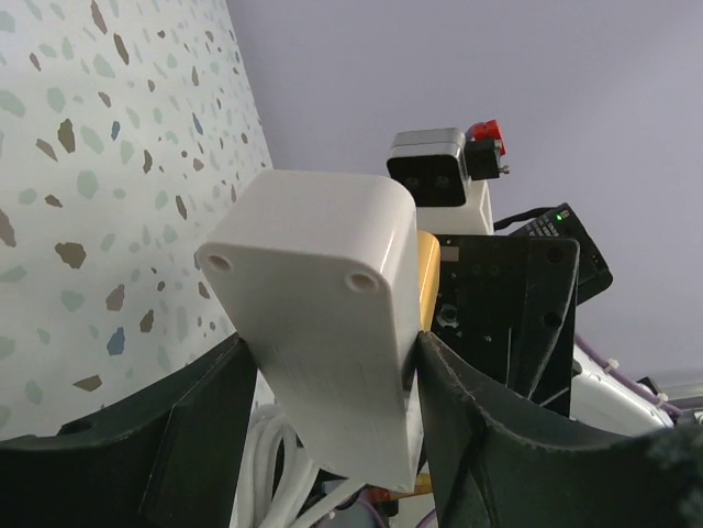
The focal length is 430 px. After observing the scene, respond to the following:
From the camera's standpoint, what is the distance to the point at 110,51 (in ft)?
0.955

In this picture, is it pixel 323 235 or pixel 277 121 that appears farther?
pixel 277 121

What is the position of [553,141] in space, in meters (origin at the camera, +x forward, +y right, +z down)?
(0.625, 0.286, -0.185)

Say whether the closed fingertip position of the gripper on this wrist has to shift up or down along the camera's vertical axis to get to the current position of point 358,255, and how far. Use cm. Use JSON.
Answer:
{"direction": "up", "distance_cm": 2.7}

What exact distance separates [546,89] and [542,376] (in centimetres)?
51.8

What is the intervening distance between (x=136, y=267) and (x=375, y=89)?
1.470 ft

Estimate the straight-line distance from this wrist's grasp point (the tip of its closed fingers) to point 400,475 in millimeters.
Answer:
81

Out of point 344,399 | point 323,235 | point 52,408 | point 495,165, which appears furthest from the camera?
point 495,165

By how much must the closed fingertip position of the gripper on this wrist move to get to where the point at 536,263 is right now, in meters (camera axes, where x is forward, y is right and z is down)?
(0.063, 0.096, -0.026)

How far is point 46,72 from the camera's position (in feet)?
0.765

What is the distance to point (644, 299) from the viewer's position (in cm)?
72.1

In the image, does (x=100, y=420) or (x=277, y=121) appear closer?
(x=100, y=420)

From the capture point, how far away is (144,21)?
34.2 centimetres

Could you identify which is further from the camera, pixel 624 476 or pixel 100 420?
pixel 100 420

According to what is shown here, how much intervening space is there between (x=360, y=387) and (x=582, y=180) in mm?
634

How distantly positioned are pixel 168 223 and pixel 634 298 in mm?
736

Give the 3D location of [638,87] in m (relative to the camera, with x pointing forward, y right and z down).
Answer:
(0.587, 0.389, -0.250)

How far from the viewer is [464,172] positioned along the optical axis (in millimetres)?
236

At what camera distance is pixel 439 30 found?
574 millimetres

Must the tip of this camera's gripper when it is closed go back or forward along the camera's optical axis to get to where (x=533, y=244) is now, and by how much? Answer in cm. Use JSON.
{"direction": "forward", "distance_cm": 6.7}

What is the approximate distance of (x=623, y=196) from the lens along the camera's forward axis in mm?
651

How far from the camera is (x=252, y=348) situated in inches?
5.23

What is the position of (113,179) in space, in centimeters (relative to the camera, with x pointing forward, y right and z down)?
(27.3, -15.7, -5.6)

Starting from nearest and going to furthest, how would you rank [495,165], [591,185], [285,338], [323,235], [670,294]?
[323,235]
[285,338]
[495,165]
[591,185]
[670,294]

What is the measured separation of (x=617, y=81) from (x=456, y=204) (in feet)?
1.648

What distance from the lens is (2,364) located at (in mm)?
180

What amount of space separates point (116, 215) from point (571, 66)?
597mm
